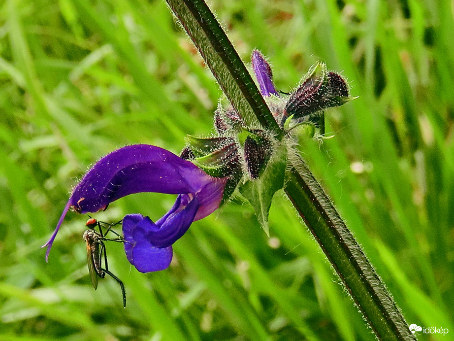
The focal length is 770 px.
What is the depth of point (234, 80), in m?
0.087
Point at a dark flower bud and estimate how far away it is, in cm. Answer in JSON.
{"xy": [317, 93], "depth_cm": 9.4}
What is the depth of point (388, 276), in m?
0.135
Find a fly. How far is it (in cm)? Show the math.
Location: (99, 253)
Opposite edges: (92, 218), (123, 306)
Size in pixels = √((123 - 92)² + (306 - 218)²) = 93 px
Actual size ≈ 1.3 cm
Distance from the camera = focal length · actual size / size in pixels = 770 · 1.3 / 93 = 10.8 cm
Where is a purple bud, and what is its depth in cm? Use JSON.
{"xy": [263, 74], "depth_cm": 10.5}
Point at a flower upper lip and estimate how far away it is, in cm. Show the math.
Location: (143, 178)
Opposite edges: (74, 188), (223, 178)
Size in pixels = √((223 - 74)² + (188 - 178)²) = 149 px
Actual size ≈ 1.8 cm
Distance from the camera = focal length · actual size / size in pixels = 770 · 1.8 / 149 = 9.3 cm
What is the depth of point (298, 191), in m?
0.091
